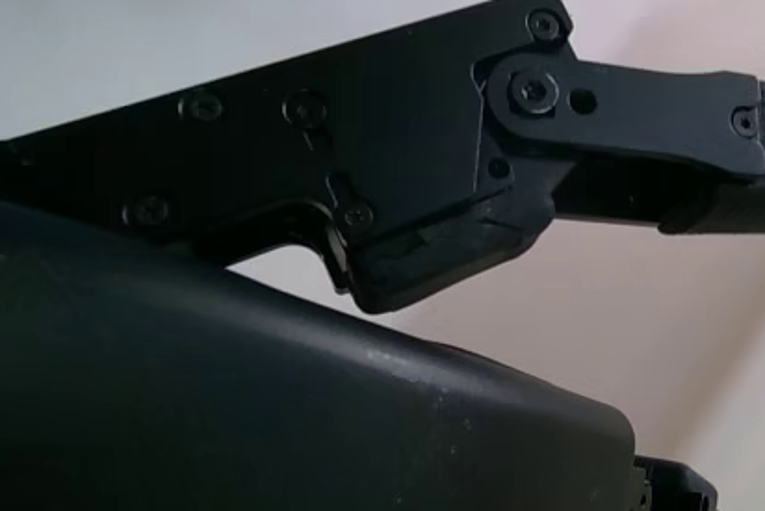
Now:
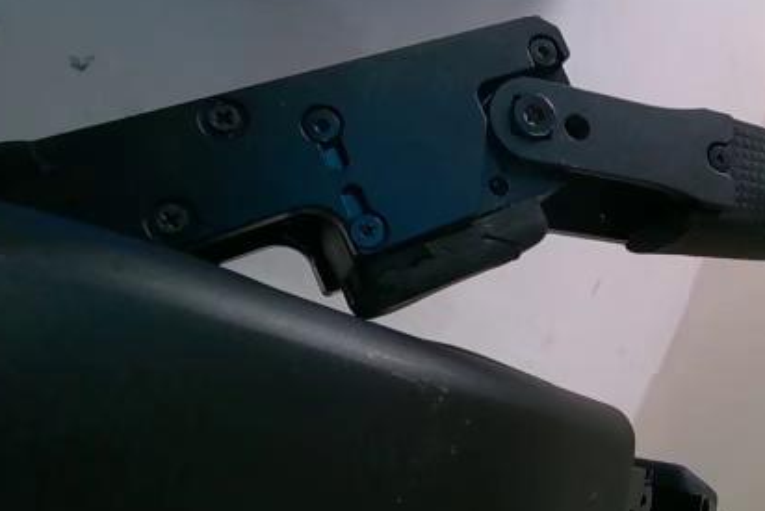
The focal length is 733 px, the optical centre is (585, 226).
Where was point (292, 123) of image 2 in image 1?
on the gripper
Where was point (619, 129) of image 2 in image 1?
on the gripper
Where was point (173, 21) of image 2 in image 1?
out of view
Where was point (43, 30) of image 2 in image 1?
out of view
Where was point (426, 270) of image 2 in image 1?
on the gripper
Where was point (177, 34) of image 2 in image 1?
out of view
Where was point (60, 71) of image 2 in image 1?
out of view
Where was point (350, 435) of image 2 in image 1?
on the gripper
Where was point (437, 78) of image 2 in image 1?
on the gripper
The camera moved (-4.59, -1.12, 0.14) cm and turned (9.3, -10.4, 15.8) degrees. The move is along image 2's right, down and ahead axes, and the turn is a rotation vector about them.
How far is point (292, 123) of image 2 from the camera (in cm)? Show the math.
Same point in image 1: it moves with the camera, so can't triangulate
Estimated depth ≈ 7.6 cm
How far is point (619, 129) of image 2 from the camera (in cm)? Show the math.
Same point in image 1: it moves with the camera, so can't triangulate
Estimated depth ≈ 9.0 cm
